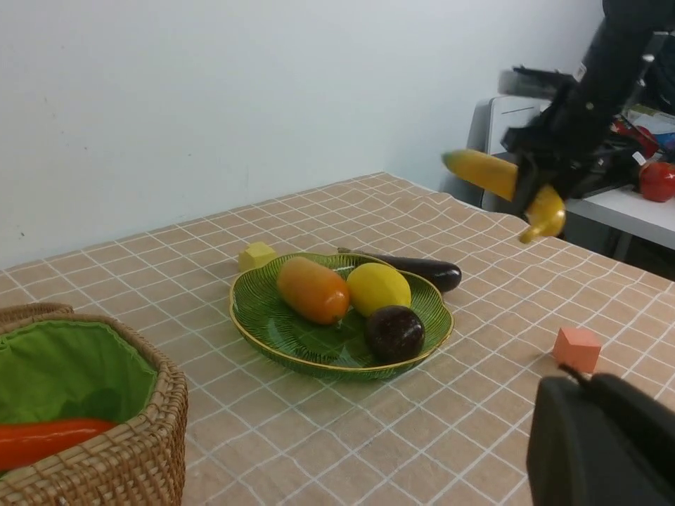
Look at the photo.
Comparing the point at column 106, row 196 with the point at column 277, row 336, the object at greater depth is the point at column 106, row 196.
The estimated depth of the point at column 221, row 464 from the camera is 21.1in.
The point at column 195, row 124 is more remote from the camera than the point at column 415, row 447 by 12.4in.
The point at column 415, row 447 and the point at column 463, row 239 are 20.1in apart.
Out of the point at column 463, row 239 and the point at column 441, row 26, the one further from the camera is the point at column 441, row 26.
